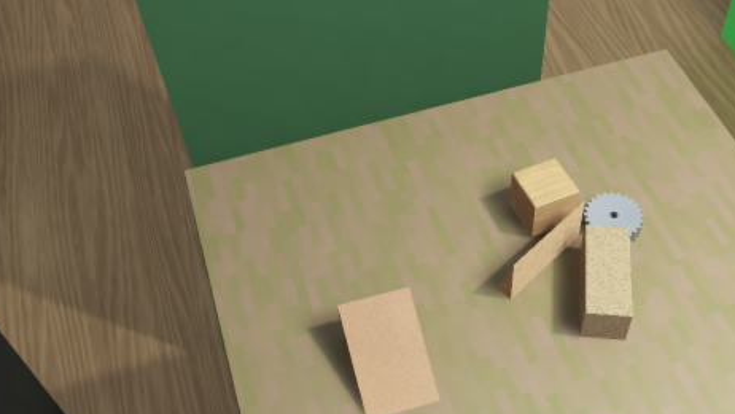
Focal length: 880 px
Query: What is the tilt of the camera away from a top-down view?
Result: 40 degrees
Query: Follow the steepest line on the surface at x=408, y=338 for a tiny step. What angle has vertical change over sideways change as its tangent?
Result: 26 degrees
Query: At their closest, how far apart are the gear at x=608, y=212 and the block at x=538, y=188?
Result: 0.007 meters
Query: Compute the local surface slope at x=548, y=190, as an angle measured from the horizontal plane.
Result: 0 degrees
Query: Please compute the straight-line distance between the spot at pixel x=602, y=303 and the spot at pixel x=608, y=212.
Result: 0.115 meters
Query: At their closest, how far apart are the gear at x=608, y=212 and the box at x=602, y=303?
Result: 0.006 meters
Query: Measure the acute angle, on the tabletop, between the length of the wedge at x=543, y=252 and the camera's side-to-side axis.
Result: 44 degrees
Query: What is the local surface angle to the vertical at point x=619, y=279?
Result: 90 degrees
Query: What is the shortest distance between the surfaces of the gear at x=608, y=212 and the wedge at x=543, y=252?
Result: 0.008 meters
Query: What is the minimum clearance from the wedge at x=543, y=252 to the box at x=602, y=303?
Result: 0.011 meters
